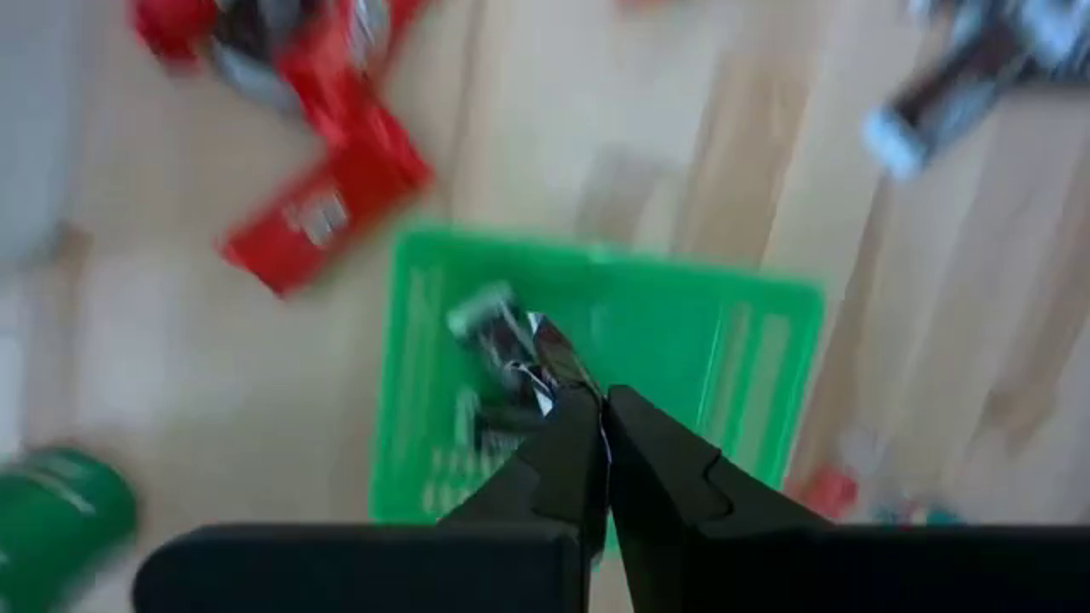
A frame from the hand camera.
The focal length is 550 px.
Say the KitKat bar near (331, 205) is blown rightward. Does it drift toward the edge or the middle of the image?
The middle
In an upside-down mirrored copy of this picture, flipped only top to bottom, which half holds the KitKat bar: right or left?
Left
